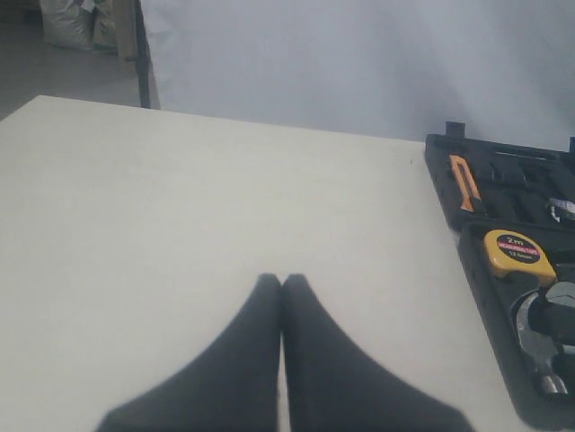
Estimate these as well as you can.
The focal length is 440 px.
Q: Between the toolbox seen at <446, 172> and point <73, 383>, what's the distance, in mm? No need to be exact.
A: 404
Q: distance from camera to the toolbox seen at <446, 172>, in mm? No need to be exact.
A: 491
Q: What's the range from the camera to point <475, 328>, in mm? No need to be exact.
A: 347
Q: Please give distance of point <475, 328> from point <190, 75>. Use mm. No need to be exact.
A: 646
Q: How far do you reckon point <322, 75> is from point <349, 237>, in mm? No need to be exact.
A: 400
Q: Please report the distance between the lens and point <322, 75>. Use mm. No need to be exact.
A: 746
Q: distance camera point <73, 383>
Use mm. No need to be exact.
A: 308
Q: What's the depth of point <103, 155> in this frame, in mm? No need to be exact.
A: 526
